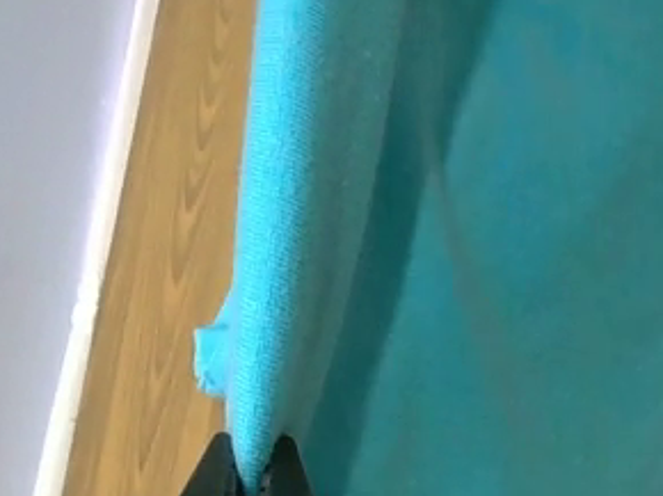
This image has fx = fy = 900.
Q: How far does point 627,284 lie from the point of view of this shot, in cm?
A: Estimated at 21 cm.
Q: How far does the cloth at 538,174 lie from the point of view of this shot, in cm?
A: Estimated at 20 cm.
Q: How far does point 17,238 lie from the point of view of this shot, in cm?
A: Estimated at 47 cm.
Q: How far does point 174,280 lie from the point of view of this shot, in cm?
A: Estimated at 43 cm.
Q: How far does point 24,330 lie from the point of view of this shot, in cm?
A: Estimated at 48 cm.
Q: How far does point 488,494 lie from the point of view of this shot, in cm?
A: Estimated at 18 cm.
